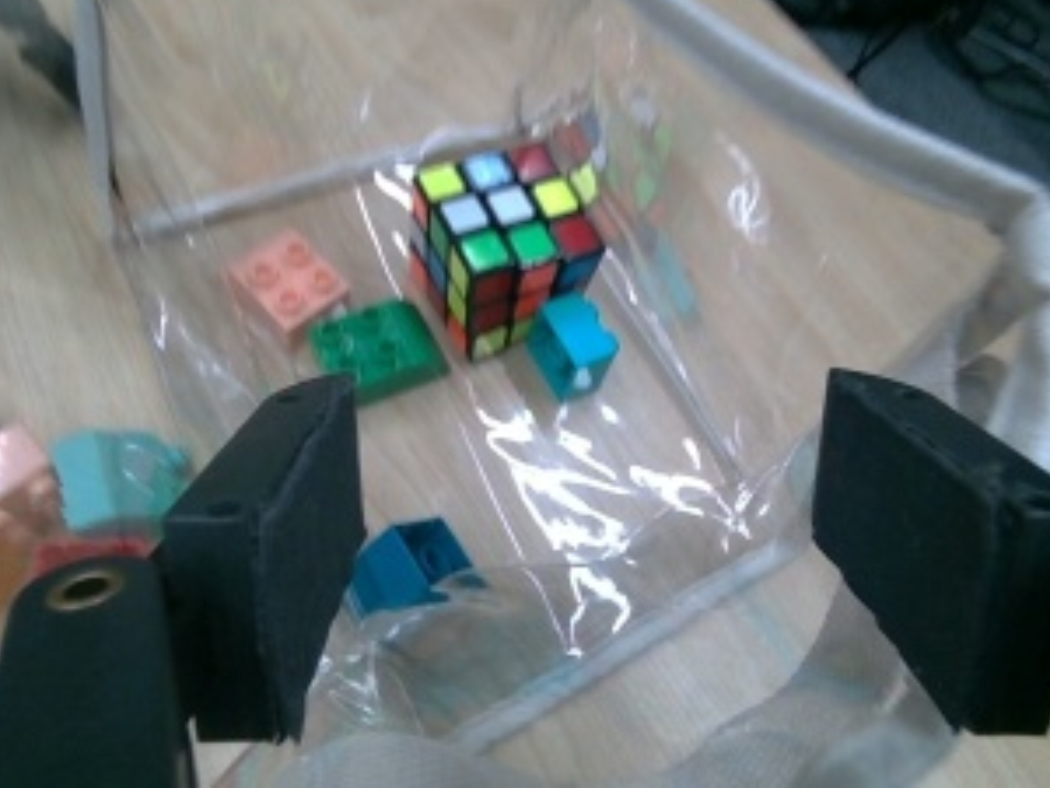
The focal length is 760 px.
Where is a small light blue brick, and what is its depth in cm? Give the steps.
Location: (579, 348)
Edge pixels: (548, 302), (597, 387)
Apparent size = √((597 - 548)² + (387 - 302)²) = 98 px
Actual size ≈ 4.0 cm
Distance from the camera = focal length × actual size / apparent size = 760 × 4.0 / 98 = 31.0 cm
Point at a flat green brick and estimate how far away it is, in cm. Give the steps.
Location: (383, 348)
Edge pixels: (323, 371), (428, 331)
Apparent size = √((428 - 323)² + (371 - 331)²) = 112 px
Actual size ≈ 4.4 cm
Distance from the camera = focal length × actual size / apparent size = 760 × 4.4 / 112 = 29.9 cm
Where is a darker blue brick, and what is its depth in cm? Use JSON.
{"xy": [407, 569], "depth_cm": 24.4}
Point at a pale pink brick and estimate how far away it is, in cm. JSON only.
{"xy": [281, 288], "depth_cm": 29.6}
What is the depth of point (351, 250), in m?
0.335
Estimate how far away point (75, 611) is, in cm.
6.1
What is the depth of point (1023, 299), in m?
0.114
